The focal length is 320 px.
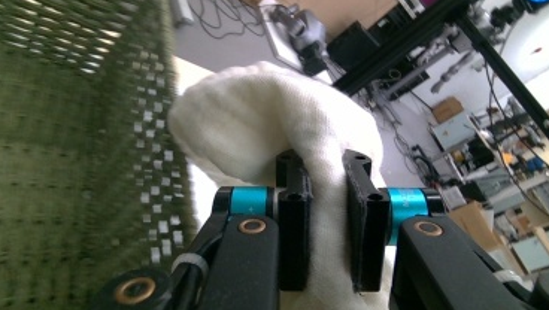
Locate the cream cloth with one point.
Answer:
[272,122]

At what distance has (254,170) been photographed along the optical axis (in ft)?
0.385

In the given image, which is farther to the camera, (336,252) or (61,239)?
(61,239)

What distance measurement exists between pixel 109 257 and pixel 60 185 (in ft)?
0.232

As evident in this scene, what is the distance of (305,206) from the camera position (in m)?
0.077

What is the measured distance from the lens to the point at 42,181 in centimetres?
22.5

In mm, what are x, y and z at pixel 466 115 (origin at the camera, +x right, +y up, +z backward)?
(2552, 525, -4176)

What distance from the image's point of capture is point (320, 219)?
0.084m

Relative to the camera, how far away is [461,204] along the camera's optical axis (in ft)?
10.132

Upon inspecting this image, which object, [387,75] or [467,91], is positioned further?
[467,91]

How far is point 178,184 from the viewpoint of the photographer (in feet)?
0.535

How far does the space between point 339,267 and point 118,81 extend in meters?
0.236

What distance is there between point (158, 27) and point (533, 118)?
3.850 ft

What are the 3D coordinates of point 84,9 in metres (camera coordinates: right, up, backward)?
(-0.141, 0.108, -0.249)

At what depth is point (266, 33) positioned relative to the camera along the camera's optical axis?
7.912 feet

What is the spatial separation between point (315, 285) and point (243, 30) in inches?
89.43

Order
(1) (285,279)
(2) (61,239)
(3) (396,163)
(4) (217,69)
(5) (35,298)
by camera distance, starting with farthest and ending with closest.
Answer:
(3) (396,163) > (4) (217,69) > (2) (61,239) > (5) (35,298) > (1) (285,279)

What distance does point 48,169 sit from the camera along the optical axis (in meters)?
0.231
